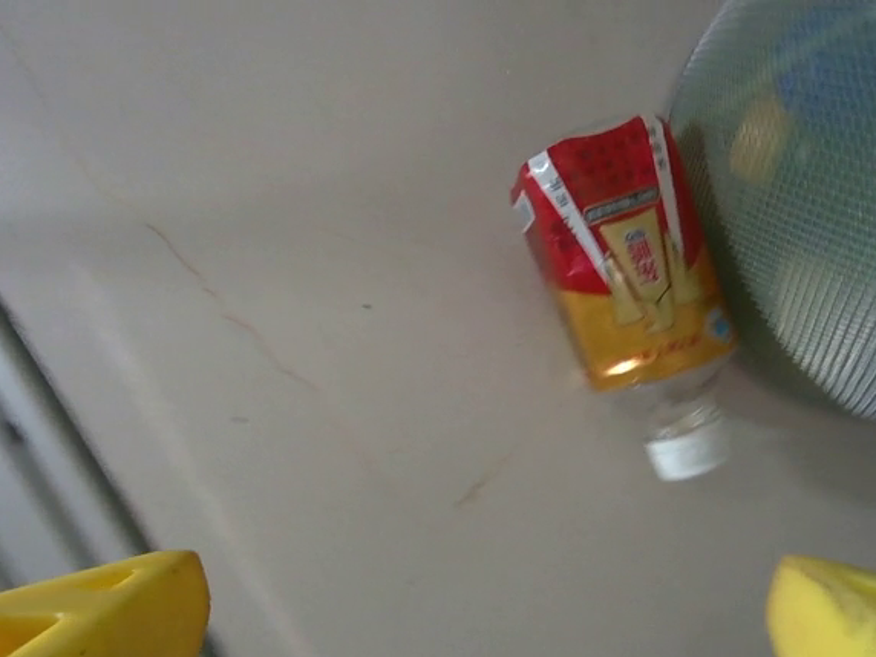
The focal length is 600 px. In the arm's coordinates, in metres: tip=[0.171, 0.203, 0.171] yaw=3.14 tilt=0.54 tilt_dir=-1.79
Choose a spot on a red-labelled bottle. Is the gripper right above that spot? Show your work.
Red-labelled bottle: at (630, 291)
Spot straight below the gripper: (439, 470)
Offset right in the picture ≈ 0.061 m
Offset up in the picture ≈ 0.066 m
Picture right, in the arm's axes = (cos(yaw), sin(yaw)) = (cos(3.14), sin(3.14)) = (-1.000, 0.002)
Picture up, in the arm's axes = (-sin(yaw), cos(yaw)) = (-0.002, -1.000)
Move = offset right · picture right + offset up · picture up = 0.061 · (-1.000, 0.002) + 0.066 · (-0.002, -1.000) = (-0.061, -0.066) m
Goal = tip + move = (0.171, 0.203) + (-0.061, -0.066) = (0.110, 0.137) m
Distance to move = √((-0.061)² + (-0.066)²) = 0.090 m
Lined up (within 0.02 m)? 0.090 ≥ 0.02, so no
